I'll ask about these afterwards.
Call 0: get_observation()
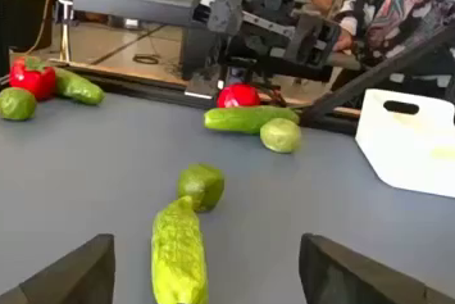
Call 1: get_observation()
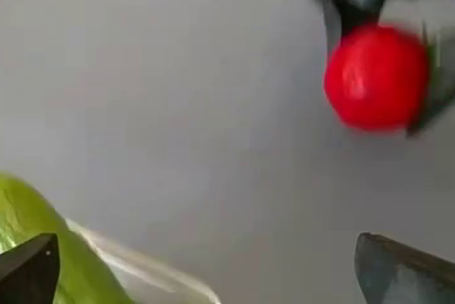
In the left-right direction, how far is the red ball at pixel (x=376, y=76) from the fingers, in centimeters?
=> right by 10.6
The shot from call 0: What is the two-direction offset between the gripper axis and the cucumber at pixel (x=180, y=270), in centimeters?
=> left by 0.5 / down by 9.9
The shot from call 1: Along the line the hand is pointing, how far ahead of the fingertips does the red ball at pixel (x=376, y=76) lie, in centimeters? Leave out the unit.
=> 14.4
